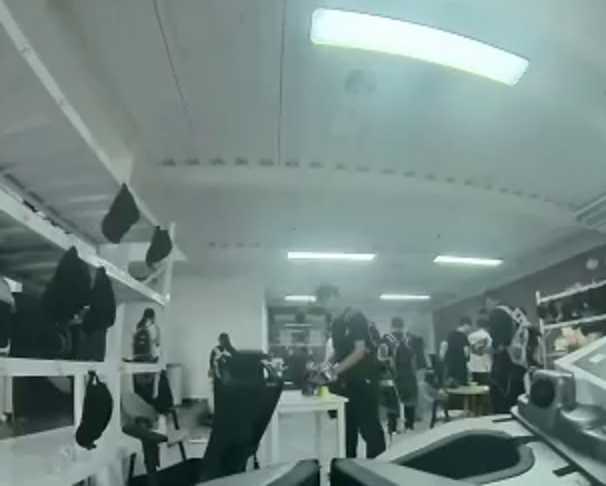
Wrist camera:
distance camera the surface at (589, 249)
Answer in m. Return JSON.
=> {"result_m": 3.42}
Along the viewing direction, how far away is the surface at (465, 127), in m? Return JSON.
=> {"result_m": 2.40}
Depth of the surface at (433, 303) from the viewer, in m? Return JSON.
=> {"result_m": 4.73}
